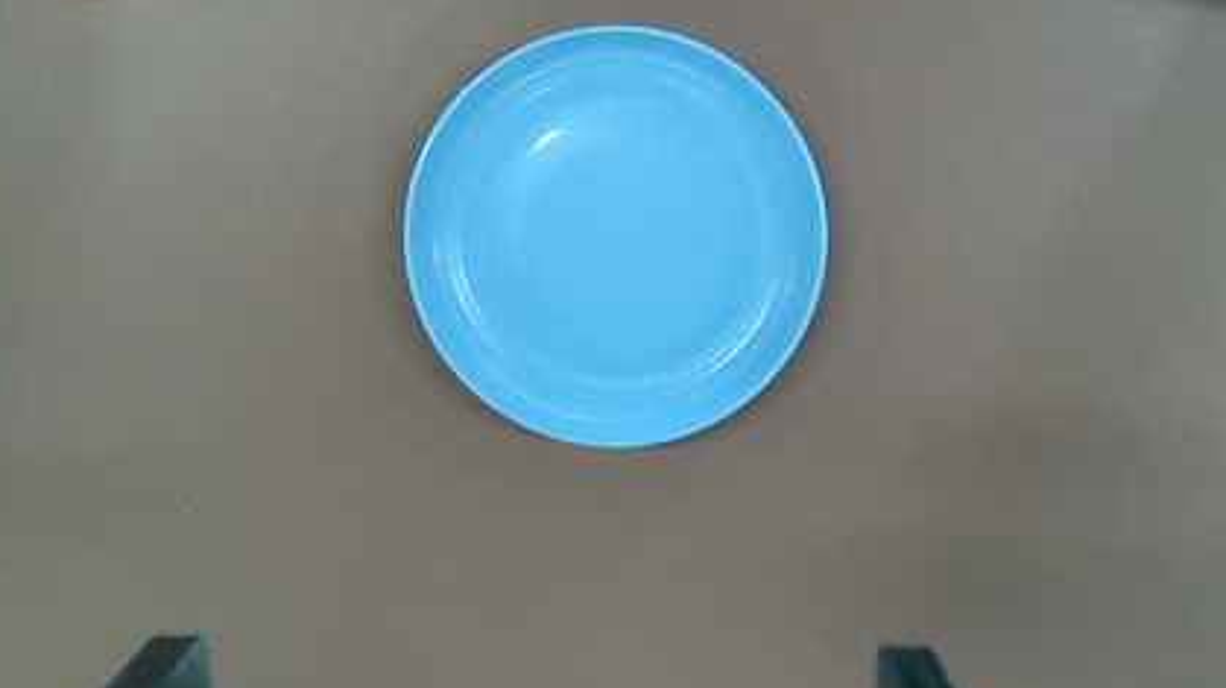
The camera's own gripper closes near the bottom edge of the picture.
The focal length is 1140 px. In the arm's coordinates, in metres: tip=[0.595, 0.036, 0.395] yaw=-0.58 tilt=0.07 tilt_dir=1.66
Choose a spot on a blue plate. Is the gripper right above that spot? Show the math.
Blue plate: at (615, 212)
Where the gripper would land: (632, 328)
Offset right in the picture ≈ -0.007 m
Offset up in the picture ≈ 0.058 m
Picture right, in the arm's axes = (cos(yaw), sin(yaw)) = (cos(-0.58), sin(-0.58)) = (0.836, -0.548)
Picture up, in the arm's axes = (-sin(yaw), cos(yaw)) = (0.548, 0.836)
Move = offset right * picture right + offset up * picture up = -0.007 * (0.836, -0.548) + 0.058 * (0.548, 0.836) = (0.026, 0.052) m
Target = tip + move = (0.595, 0.036) + (0.026, 0.052) = (0.621, 0.088) m
Length of the move = sqrt(0.026^2 + 0.052^2) = 0.058 m
Lined up (within 0.02 m)? 0.058 >= 0.02, so no
